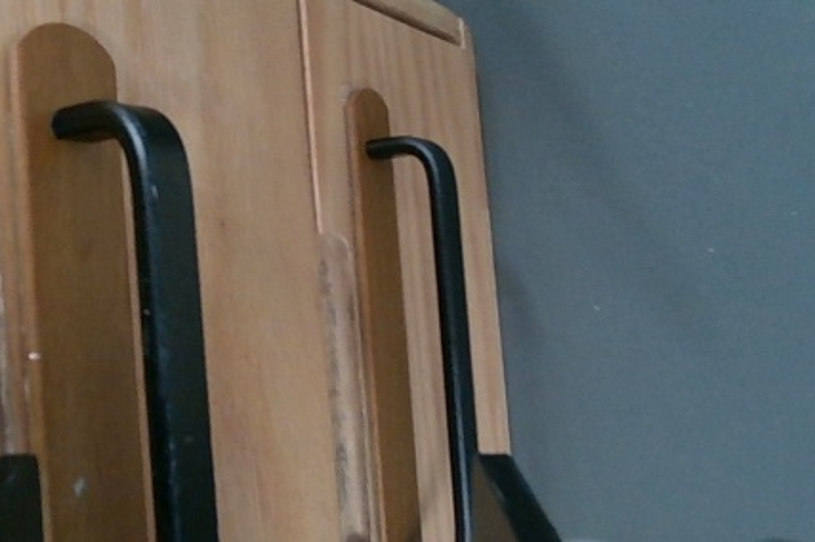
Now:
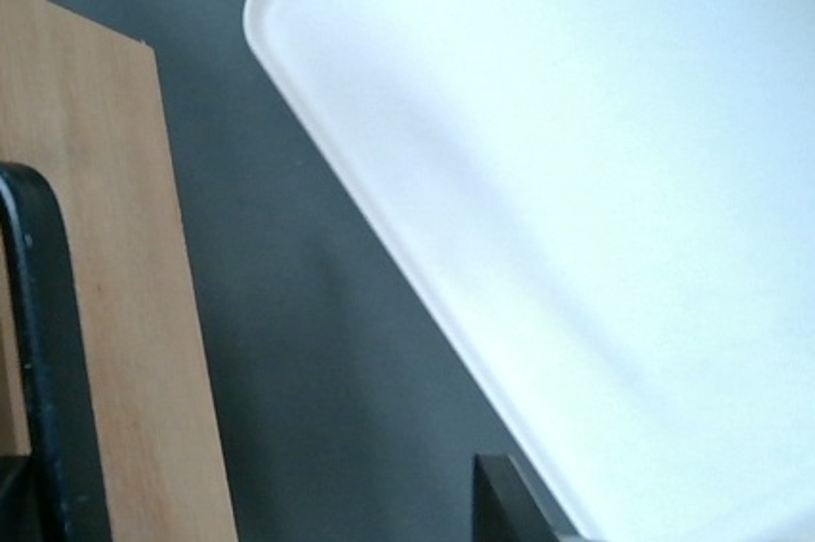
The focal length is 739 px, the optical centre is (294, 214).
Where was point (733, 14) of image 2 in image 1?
out of view
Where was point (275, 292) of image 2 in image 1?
[795, 180]
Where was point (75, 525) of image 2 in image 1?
moved
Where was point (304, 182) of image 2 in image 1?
out of view
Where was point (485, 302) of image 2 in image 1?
out of view
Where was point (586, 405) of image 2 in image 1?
out of view
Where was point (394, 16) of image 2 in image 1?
out of view
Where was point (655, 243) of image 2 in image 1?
out of view
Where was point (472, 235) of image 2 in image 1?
out of view
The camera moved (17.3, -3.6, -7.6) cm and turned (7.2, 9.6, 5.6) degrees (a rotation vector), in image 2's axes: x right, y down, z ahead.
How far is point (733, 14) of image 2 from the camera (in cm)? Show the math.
In image 1: out of view, so can't triangulate
Estimated depth ≈ 33.1 cm
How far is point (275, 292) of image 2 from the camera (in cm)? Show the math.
In image 1: (795, 180)
Lens distortion: small
Without the rotation = (795, 180) rotated by (-7.2, -9.6, -5.6) degrees = (630, 233)
Parallax in x = 630 − 275 = 355 px
Pixels from centre = 630 − 294 = 336 px
Depth = (focal length × move right − pixels from centre × move ahead) ÷ parallax = (739 × 17.3 − 336 × (-7.6)) ÷ 355 = (12784.7 − (-2553.6)) ÷ 355 = 15338.3 ÷ 355 = 43.2 cm
